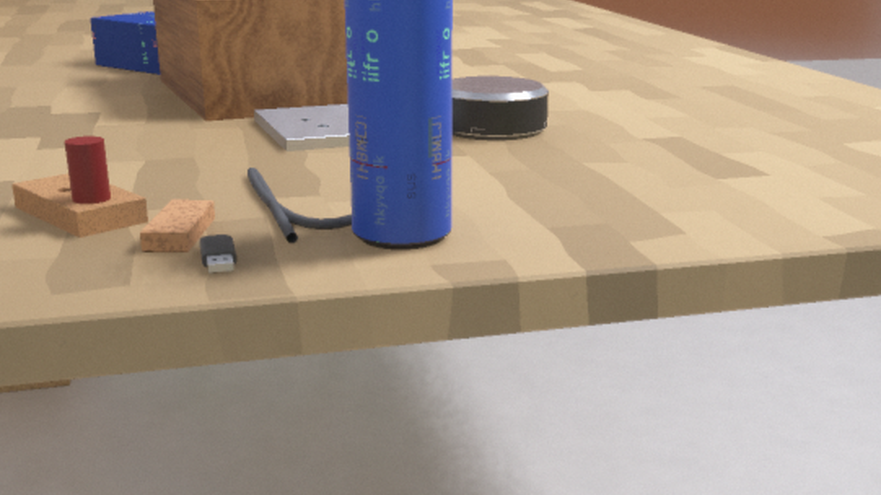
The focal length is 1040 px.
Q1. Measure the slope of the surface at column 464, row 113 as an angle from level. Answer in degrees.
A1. approx. 90 deg

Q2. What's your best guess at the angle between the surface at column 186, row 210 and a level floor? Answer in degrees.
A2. approx. 0 deg

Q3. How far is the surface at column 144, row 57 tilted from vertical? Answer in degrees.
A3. approx. 0 deg

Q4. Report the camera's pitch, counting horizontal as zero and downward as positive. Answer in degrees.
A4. approx. 19 deg

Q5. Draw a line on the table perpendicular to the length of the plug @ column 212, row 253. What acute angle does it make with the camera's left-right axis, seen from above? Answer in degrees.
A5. approx. 14 deg

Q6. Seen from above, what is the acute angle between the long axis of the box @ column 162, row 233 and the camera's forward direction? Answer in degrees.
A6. approx. 2 deg

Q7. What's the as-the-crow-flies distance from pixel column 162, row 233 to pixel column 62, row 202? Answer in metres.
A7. approx. 0.074 m

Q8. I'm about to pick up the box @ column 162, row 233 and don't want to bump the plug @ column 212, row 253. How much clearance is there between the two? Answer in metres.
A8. approx. 0.005 m

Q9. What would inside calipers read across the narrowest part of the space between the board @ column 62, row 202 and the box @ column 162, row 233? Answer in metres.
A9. approx. 0.012 m

